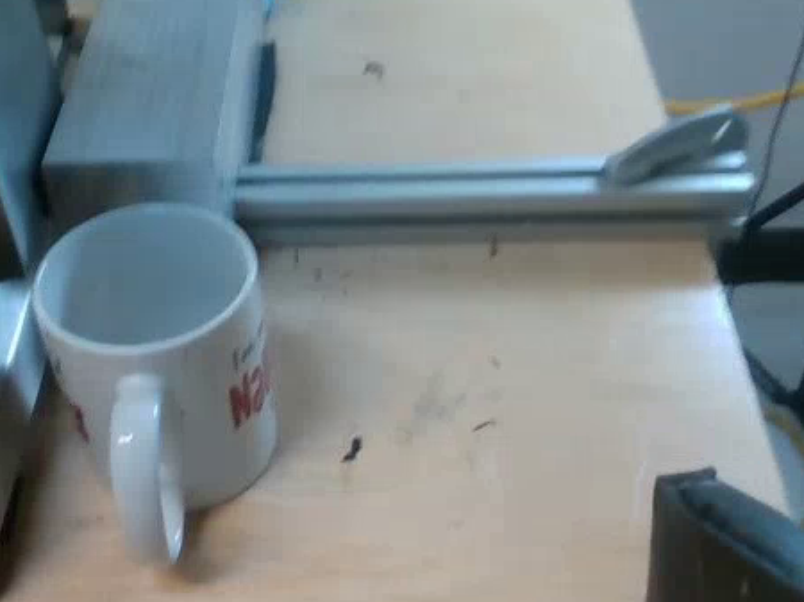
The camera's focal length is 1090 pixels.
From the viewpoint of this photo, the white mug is 37 centimetres away.
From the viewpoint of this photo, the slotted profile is 52 centimetres away.
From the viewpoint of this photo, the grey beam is 53 centimetres away.
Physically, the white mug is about 12 centimetres in length.
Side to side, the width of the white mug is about 7 centimetres.
